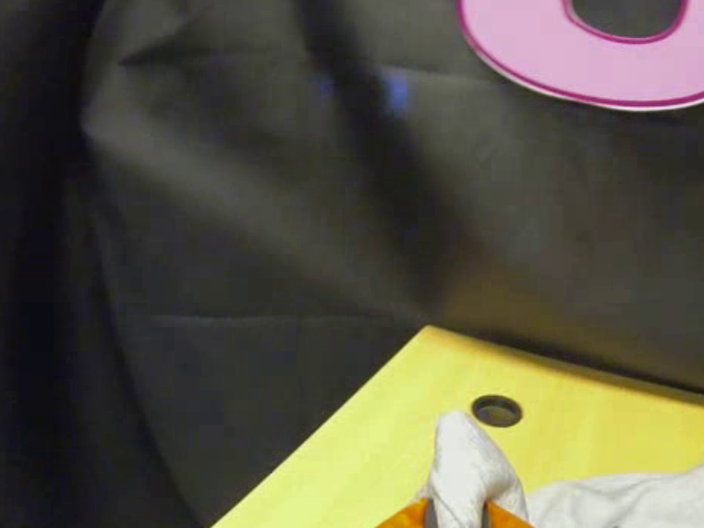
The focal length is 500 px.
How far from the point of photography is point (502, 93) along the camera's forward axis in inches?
16.17

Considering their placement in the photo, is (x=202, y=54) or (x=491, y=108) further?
(x=202, y=54)

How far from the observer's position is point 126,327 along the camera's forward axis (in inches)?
24.36

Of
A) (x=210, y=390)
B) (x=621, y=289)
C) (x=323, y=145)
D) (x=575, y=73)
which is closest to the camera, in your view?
(x=575, y=73)

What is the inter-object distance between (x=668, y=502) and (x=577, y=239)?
296 mm

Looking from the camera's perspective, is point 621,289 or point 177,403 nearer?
point 621,289

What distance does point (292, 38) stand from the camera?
1.535 feet

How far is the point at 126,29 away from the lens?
485 millimetres

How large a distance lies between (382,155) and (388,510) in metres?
0.38

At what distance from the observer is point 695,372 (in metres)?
0.44

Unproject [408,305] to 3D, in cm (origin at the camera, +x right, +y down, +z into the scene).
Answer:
(6.6, 5.5, 57.2)

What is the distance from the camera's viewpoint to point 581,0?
0.34m

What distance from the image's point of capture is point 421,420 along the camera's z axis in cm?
42.8

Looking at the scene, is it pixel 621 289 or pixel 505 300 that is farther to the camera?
pixel 505 300

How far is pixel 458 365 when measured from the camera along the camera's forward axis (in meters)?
0.52

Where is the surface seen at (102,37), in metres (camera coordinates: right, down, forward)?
(-0.326, -0.313, 0.484)

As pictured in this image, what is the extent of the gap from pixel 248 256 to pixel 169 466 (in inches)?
18.27

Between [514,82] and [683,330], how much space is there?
0.35 m

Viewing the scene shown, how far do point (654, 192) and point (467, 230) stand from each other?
7.70 inches

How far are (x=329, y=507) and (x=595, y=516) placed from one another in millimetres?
201

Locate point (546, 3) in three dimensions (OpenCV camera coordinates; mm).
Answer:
(155, -269, 352)

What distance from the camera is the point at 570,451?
37.1 centimetres

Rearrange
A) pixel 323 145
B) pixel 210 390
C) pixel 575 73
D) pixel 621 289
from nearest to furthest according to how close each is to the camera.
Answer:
pixel 575 73
pixel 621 289
pixel 323 145
pixel 210 390
